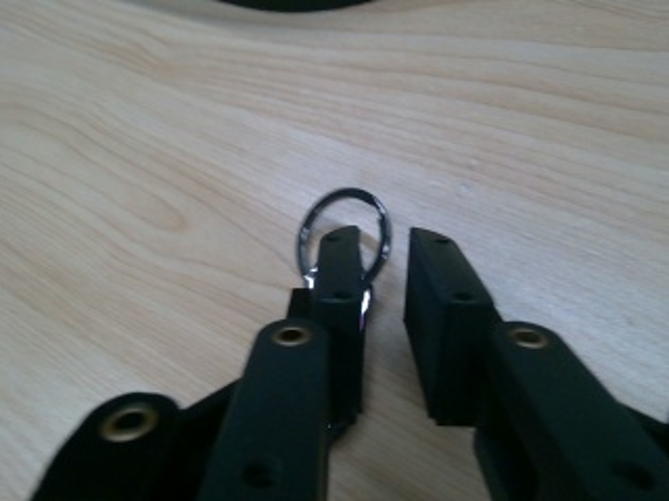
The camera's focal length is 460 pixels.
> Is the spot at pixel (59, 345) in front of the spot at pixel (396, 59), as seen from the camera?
yes
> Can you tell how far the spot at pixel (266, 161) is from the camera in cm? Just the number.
14.9
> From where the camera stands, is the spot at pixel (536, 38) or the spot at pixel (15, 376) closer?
spot at pixel (15, 376)
